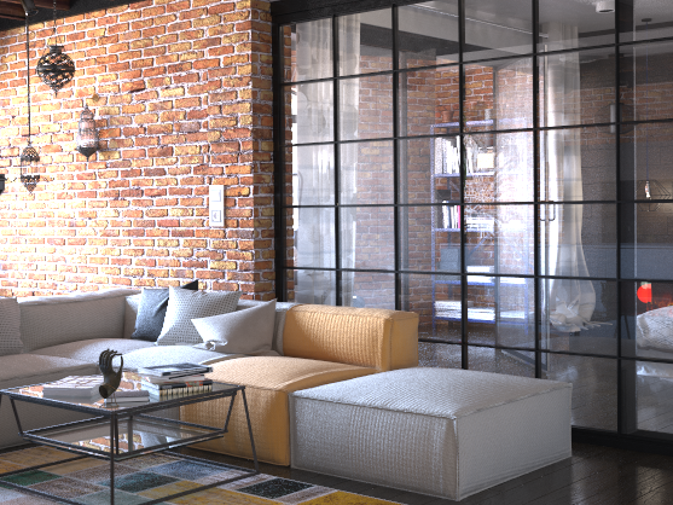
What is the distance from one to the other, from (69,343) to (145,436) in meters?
1.75

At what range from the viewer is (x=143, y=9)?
23.0ft

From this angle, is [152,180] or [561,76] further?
[152,180]

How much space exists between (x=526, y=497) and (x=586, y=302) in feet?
4.29

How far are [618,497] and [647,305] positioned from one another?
44.1 inches

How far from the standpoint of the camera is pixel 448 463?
4.37 m

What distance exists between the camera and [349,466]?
4671 mm

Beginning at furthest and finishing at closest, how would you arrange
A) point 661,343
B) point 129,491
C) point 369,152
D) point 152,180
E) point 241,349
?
point 152,180 > point 369,152 > point 241,349 > point 661,343 > point 129,491

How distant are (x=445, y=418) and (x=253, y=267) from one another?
7.82 ft

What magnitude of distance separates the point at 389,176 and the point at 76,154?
8.46 ft

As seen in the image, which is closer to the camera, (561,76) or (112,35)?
(561,76)

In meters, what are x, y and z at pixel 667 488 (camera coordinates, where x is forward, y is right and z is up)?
(4.59, 1.36, -0.97)

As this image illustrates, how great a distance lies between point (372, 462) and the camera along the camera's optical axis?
458cm

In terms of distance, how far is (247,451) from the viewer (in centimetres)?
501

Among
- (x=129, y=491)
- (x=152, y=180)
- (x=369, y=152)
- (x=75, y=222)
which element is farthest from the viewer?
(x=75, y=222)

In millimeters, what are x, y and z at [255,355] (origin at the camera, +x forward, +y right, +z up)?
(5711, -433, -551)

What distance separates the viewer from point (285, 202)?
658 centimetres

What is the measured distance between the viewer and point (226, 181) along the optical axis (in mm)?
6602

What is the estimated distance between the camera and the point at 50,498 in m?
4.26

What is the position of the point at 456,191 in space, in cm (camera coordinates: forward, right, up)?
(584, 64, 33)

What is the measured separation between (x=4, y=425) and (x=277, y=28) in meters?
2.91

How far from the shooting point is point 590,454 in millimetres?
5192

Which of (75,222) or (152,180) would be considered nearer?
(152,180)
